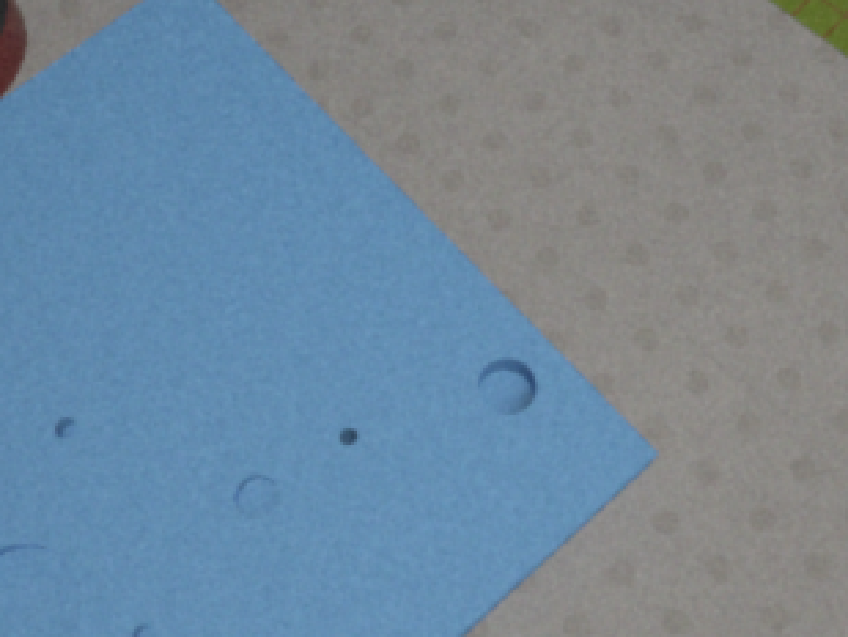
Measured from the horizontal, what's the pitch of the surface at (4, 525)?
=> roughly 0 degrees
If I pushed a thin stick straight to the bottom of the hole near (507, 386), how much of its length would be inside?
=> roughly 1 centimetre
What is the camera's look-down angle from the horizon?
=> roughly 69 degrees
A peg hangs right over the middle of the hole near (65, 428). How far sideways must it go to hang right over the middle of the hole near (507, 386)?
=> roughly 10 centimetres
